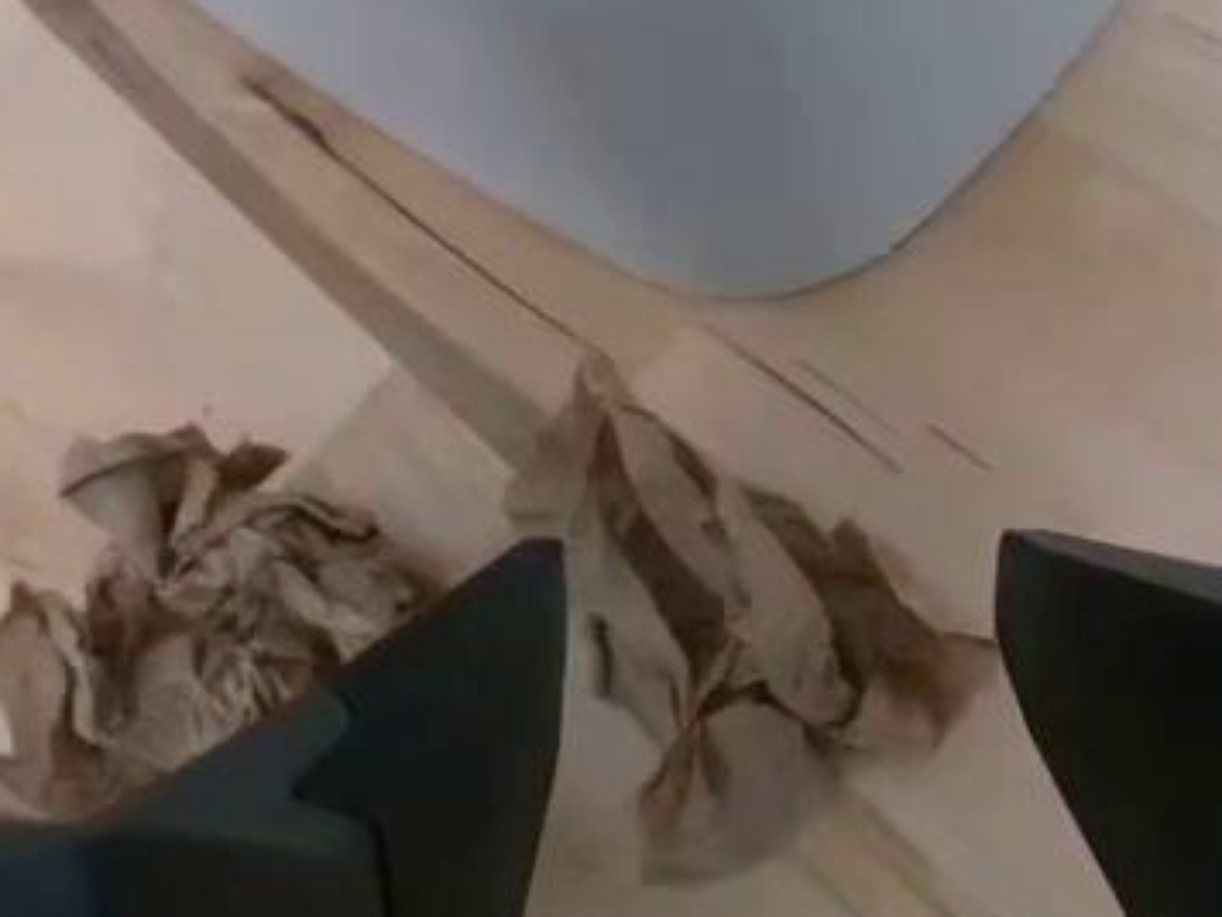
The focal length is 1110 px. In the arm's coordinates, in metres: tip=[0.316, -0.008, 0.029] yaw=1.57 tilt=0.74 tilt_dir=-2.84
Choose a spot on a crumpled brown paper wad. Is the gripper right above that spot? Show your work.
Crumpled brown paper wad: pixel (722, 616)
Going straight down, the gripper lands at: (826, 618)
Gap right in the picture ≈ -0.013 m
Gap up in the picture ≈ 0.000 m
Picture right, in the arm's axes = (cos(yaw), sin(yaw)) = (cos(1.57), sin(1.57)) = (0.001, 1.000)
Picture up, in the arm's axes = (-sin(yaw), cos(yaw)) = (-1.000, 0.001)
Move = gap right × picture right + gap up × picture up = -0.013 × (0.001, 1.000) + 0.000 × (-1.000, 0.001) = (0.000, -0.013) m
Goal = tip + move = (0.316, -0.008) + (0.000, -0.013) = (0.316, -0.021) m
Length of the move = √(0.000² + (-0.013)²) = 0.013 m
Lined up (within 0.02 m)? 0.013 < 0.02, so yes
